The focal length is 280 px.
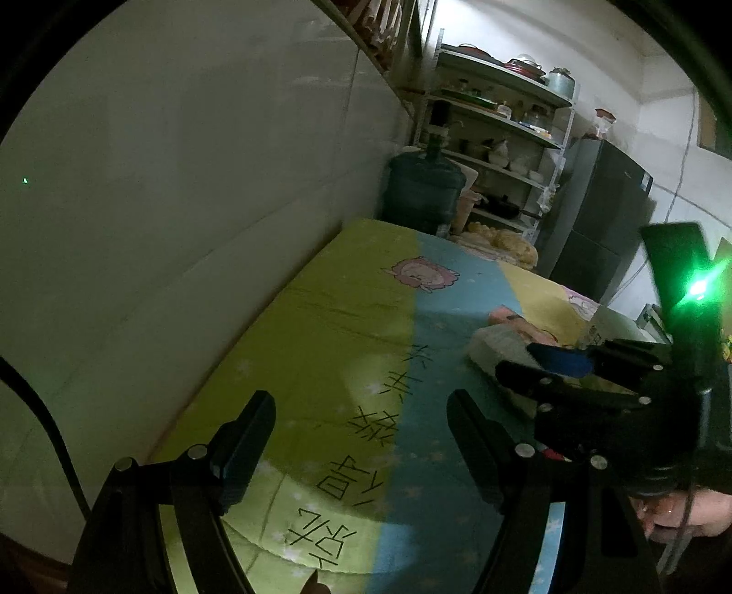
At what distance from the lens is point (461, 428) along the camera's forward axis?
0.316 ft

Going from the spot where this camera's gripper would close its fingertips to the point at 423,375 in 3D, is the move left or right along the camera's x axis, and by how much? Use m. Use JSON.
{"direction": "right", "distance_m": 0.043}

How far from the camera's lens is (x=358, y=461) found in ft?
0.45

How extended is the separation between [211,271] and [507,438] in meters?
0.17

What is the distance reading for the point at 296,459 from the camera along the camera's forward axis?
0.13 meters

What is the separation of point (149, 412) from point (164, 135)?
0.448ft

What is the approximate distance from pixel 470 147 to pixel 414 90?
0.56 m

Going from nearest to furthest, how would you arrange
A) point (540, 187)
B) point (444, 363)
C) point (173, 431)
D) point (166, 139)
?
point (166, 139)
point (173, 431)
point (444, 363)
point (540, 187)

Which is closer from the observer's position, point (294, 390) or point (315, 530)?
point (315, 530)

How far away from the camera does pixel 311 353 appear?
0.20 meters

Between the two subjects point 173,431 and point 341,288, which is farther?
point 341,288

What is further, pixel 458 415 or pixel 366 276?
pixel 366 276

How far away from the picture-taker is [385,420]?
0.532 feet

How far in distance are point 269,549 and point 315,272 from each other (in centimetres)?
24.6

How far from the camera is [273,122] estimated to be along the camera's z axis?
15.5cm

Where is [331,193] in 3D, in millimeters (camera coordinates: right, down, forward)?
(-43, -167, 346)

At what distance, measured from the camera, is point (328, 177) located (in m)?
0.31

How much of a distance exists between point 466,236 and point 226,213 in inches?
49.48

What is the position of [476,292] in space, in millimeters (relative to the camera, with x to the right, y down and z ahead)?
(129, -30, 303)

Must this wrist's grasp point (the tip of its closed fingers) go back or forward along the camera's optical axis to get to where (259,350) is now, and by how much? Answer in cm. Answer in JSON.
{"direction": "forward", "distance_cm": 5.8}

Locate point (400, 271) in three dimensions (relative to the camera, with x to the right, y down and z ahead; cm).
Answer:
(4.2, -5.3, 31.0)

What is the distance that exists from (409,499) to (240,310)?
0.17 m

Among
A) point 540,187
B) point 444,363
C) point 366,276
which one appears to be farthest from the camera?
point 540,187

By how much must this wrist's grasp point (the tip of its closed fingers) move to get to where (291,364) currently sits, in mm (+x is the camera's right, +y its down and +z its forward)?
(-49, -4, 53)

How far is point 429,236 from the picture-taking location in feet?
1.36

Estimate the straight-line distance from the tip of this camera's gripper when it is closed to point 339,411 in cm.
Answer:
4.0

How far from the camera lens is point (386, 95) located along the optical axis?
0.46 meters
